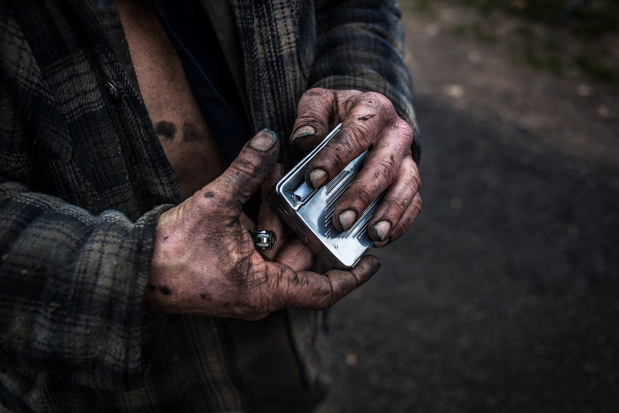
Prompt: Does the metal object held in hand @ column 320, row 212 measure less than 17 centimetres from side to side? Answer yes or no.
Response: yes

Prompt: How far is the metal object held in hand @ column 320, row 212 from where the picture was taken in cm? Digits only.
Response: 33.3

